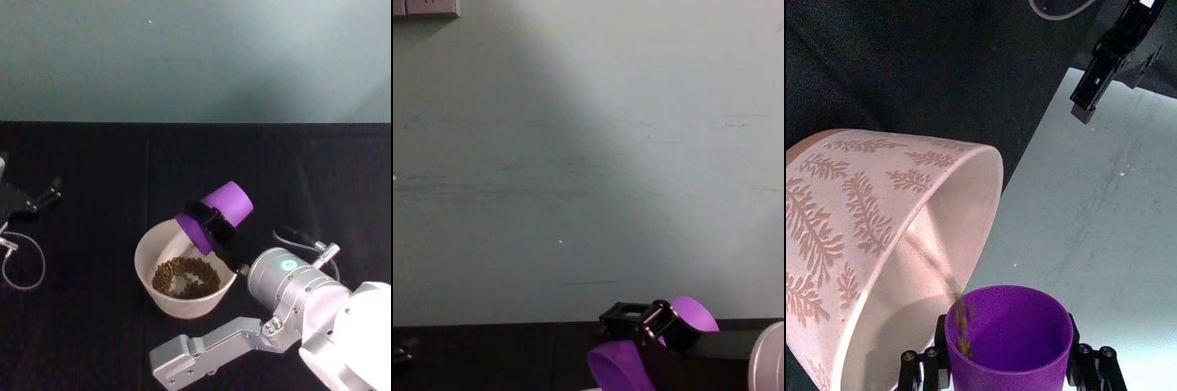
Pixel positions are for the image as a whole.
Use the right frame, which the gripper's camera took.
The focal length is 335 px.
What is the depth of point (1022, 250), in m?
0.816
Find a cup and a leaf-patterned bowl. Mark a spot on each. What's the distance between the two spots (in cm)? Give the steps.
Cup: pixel (1008, 339), depth ≈ 16.5 cm
Leaf-patterned bowl: pixel (822, 212), depth ≈ 11.8 cm
Gap in the image plane ≈ 9.5 cm
Depth gap = 16.5 - 11.8 = 4.7 cm
Total distance = sqrt(gap in the image plane^2 + depth gap^2) = sqrt(9.5^2 + 4.7^2) = 10.6 cm
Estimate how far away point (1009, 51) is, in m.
0.325
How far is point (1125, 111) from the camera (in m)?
0.873
